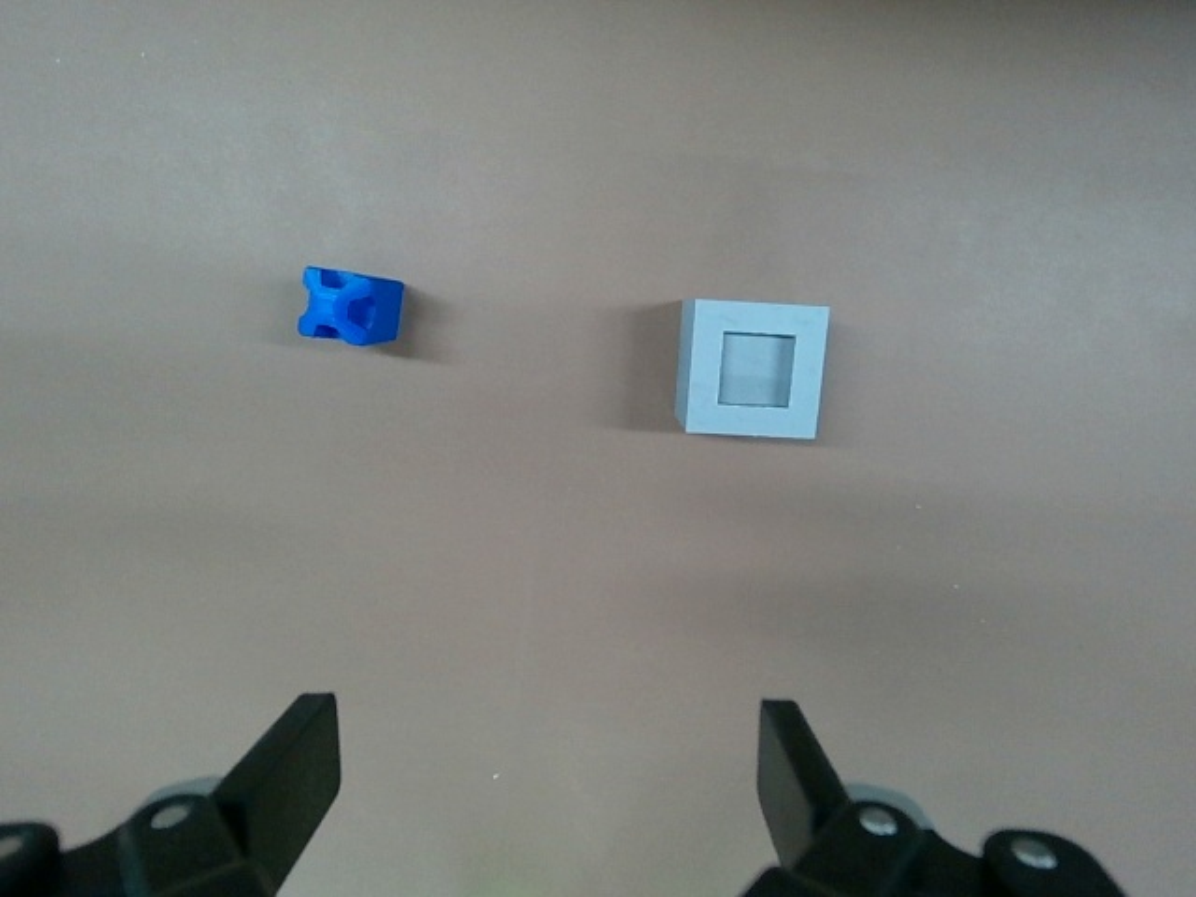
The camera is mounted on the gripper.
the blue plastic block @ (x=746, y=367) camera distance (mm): 493
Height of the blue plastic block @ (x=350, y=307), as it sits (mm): 88
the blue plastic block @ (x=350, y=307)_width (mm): 45
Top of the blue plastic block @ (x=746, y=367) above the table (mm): 80
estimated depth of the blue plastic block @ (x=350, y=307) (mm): 483
